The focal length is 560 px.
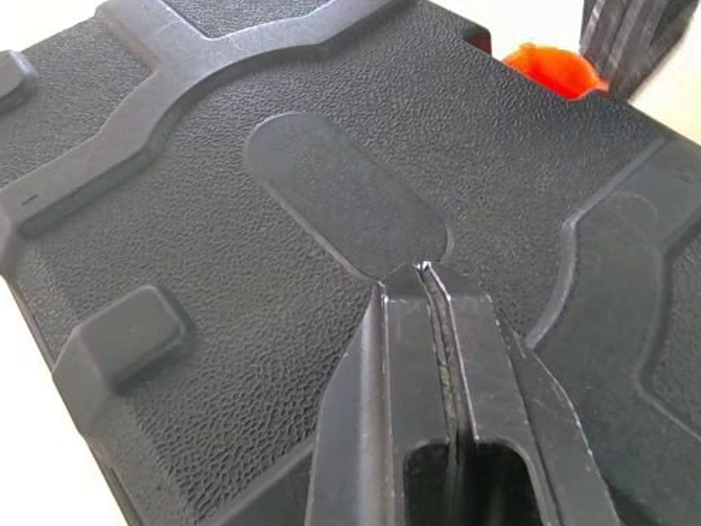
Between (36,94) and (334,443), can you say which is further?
(36,94)

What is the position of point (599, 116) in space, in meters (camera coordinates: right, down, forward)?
(0.063, -0.037, 0.136)

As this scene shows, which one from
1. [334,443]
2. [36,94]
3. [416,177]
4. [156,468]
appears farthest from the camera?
[36,94]

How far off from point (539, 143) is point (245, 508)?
0.10 m

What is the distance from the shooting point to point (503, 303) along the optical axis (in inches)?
4.37

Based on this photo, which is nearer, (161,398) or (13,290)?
(161,398)

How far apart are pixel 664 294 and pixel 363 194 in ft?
0.22

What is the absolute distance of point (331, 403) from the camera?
0.07 meters

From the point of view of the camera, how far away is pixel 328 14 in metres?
0.17

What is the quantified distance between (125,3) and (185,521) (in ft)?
0.55

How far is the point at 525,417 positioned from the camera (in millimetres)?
61

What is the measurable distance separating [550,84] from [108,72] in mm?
132

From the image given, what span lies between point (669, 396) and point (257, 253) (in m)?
0.09

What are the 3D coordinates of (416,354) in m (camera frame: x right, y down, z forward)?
(0.008, 0.011, 0.068)

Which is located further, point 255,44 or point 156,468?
point 255,44

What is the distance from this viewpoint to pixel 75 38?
188mm

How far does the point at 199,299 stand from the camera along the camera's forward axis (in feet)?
0.41

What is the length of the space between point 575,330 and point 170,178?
0.10 meters

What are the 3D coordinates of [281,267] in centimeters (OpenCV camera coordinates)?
(-1.5, 0.1, 12.4)

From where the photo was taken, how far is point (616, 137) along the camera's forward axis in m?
0.13

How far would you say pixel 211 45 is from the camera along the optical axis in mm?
170

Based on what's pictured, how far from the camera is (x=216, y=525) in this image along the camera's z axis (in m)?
0.10

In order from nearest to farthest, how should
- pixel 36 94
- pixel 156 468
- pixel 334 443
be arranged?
pixel 334 443 → pixel 156 468 → pixel 36 94
